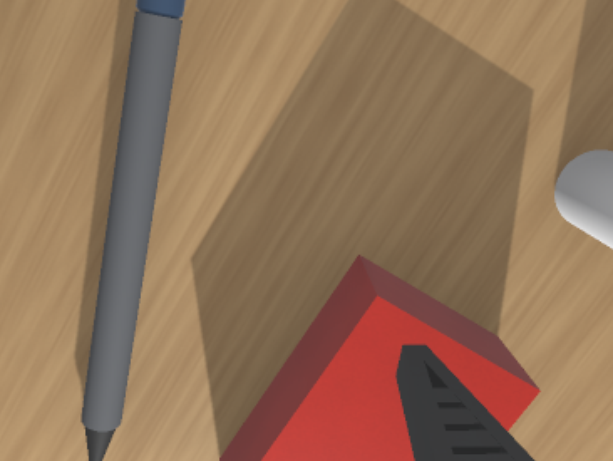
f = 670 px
Input: What distance separates the block seen at (x=349, y=435) from the camera? No need to be exact.
Output: about 16 centimetres
Input: The pen seen at (x=133, y=191) vs the surface at (x=600, y=334): is the first one farther from the camera? Return a boolean.
Output: false
Input: how far the surface at (x=317, y=356) from the pen seen at (x=133, y=191)
No need to be exact.
Output: about 6 centimetres
